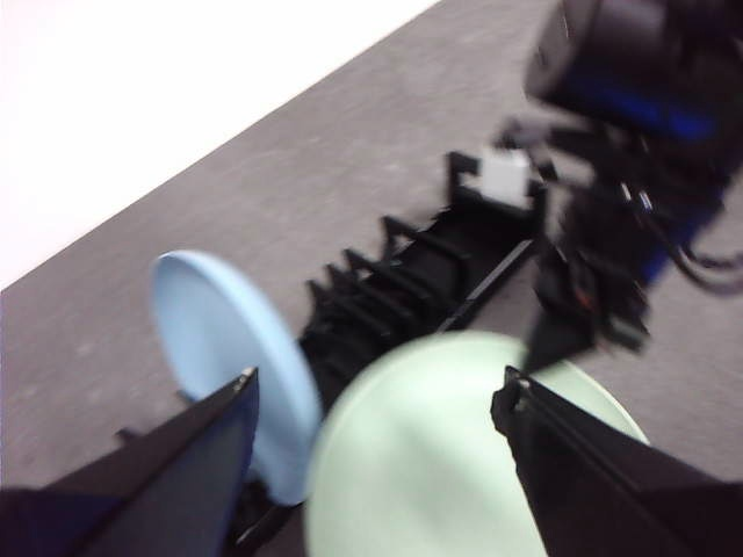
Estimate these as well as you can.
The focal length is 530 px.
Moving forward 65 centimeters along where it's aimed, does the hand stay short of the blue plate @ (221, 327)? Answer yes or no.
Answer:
no
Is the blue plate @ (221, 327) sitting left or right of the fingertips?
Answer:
It's left for the blue plate @ (221, 327).
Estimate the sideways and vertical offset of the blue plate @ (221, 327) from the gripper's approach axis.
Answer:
Go 12.7 centimeters left and 11.2 centimeters down.
